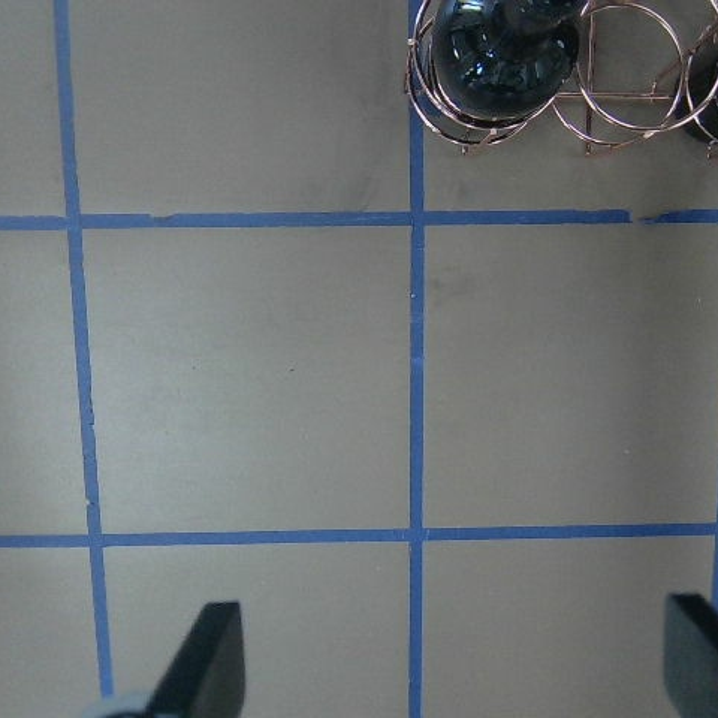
(1) What distance separates the wine bottle at column 504, row 53 from the camera?
Solution: 30.7 centimetres
(2) Gripper needs to face the wine bottle at column 504, row 53. What's the shift across and up/down?
Solution: Right: 3.5 centimetres / up: 18.0 centimetres
